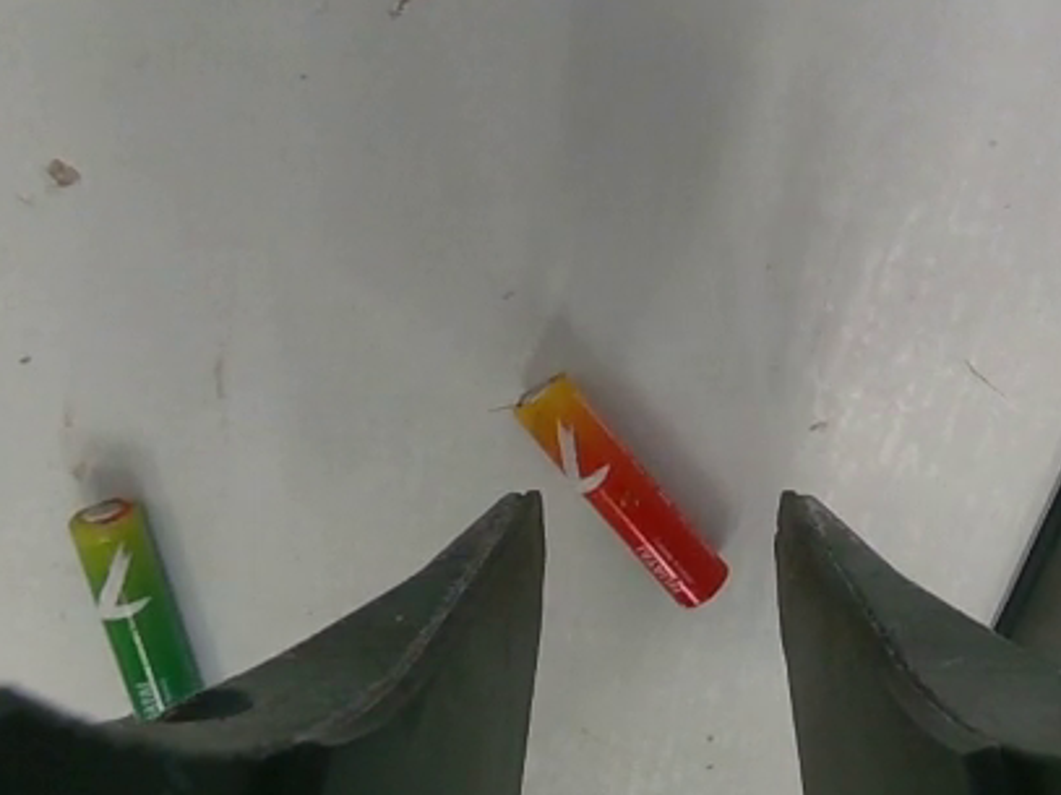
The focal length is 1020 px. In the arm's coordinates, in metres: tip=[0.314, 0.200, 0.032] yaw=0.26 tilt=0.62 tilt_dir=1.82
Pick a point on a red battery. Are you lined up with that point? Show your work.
Red battery: at (619, 491)
Going straight down, the gripper lands at: (658, 494)
Error right in the image ≈ -0.006 m
Error up in the image ≈ 0.002 m
Image right, in the arm's axes = (cos(yaw), sin(yaw)) = (cos(0.26), sin(0.26)) = (0.966, 0.257)
Image up, in the arm's axes = (-sin(yaw), cos(yaw)) = (-0.257, 0.966)
Move = error right × image right + error up × image up = -0.006 × (0.966, 0.257) + 0.002 × (-0.257, 0.966) = (-0.006, 0.000) m
New position = tip + move = (0.314, 0.200) + (-0.006, 0.000) = (0.308, 0.200) m
Distance to move = √((-0.006)² + 0.000²) = 0.006 m
Lined up (within 0.02 m)? 0.006 < 0.02, so yes
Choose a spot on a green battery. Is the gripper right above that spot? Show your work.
Green battery: at (134, 603)
Going straight down, the gripper lands at: (658, 494)
Error right in the image ≈ -0.083 m
Error up in the image ≈ -0.017 m
Image right, in the arm's axes = (cos(yaw), sin(yaw)) = (cos(0.26), sin(0.26)) = (0.966, 0.257)
Image up, in the arm's axes = (-sin(yaw), cos(yaw)) = (-0.257, 0.966)
Move = error right × image right + error up × image up = -0.083 × (0.966, 0.257) + (-0.017) × (-0.257, 0.966) = (-0.076, -0.038) m
New position = tip + move = (0.314, 0.200) + (-0.076, -0.038) = (0.238, 0.162) m
Distance to move = √((-0.076)² + (-0.038)²) = 0.085 m
Lined up (within 0.02 m)? 0.085 ≥ 0.02, so no
